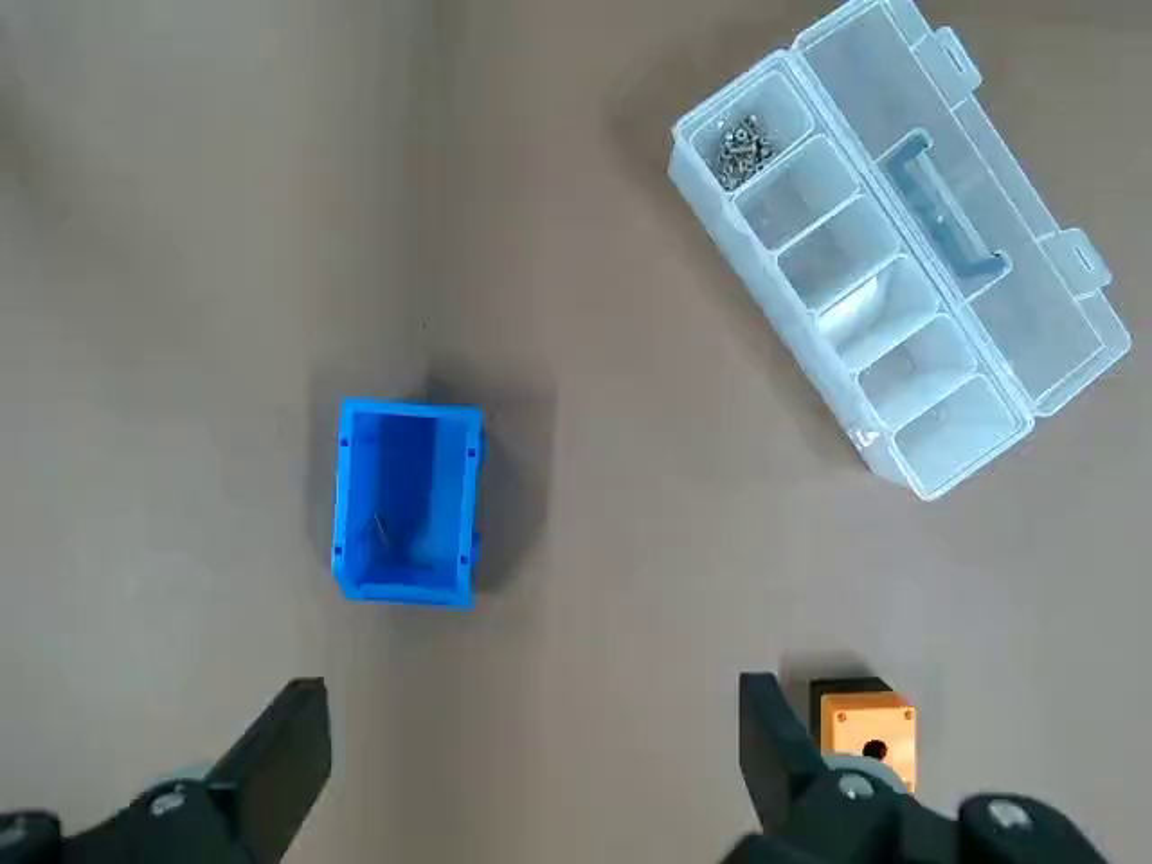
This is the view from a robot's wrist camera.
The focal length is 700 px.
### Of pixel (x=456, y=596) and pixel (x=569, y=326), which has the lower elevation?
pixel (x=569, y=326)

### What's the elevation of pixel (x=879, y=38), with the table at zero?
approximately 52 mm

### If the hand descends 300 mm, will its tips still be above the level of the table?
yes

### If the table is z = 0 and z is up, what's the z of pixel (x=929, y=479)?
approximately 93 mm

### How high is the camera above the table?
approximately 635 mm

